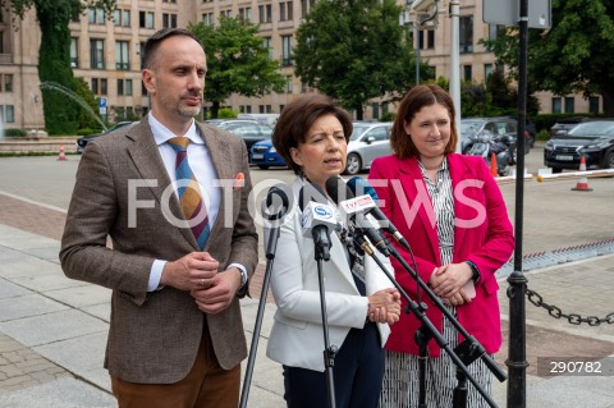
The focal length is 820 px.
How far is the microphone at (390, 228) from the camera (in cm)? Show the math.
Edge pixels: (351, 177), (410, 250)
Real size across the view ~ 33.8 cm
Apparent size = sqrt((410 - 351)**2 + (250 - 177)**2) = 94 px
Distance = focal length * real size / apparent size = 820 * 33.8 / 94 = 294.9 cm
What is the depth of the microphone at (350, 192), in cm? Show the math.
Edge pixels: (336, 176), (361, 255)
Real size across the view ~ 28.1 cm
Apparent size = sqrt((361 - 336)**2 + (255 - 176)**2) = 83 px
Distance = focal length * real size / apparent size = 820 * 28.1 / 83 = 277.6 cm
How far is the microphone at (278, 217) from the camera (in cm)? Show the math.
Edge pixels: (287, 189), (265, 256)
Real size across the view ~ 25.8 cm
Apparent size = sqrt((287 - 265)**2 + (256 - 189)**2) = 71 px
Distance = focal length * real size / apparent size = 820 * 25.8 / 71 = 298.0 cm
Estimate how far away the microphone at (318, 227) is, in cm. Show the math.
Edge pixels: (314, 185), (325, 261)
Real size across the view ~ 25.2 cm
Apparent size = sqrt((325 - 314)**2 + (261 - 185)**2) = 77 px
Distance = focal length * real size / apparent size = 820 * 25.2 / 77 = 268.4 cm
